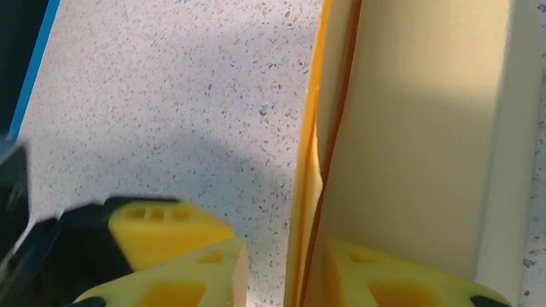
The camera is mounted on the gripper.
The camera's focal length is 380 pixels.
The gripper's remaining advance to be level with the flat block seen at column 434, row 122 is 0.7 cm.
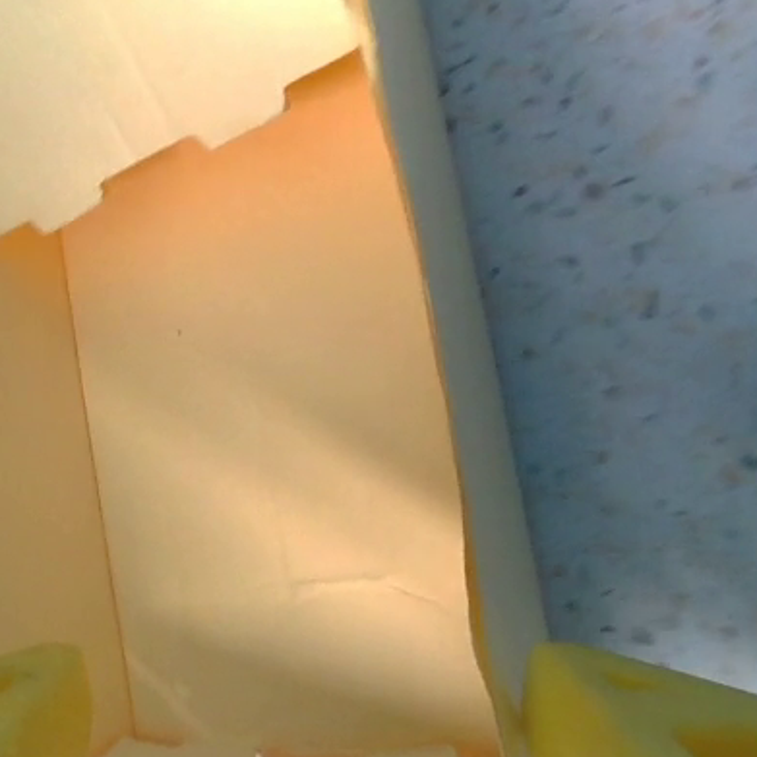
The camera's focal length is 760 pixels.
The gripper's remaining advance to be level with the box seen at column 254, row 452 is 6.7 cm.
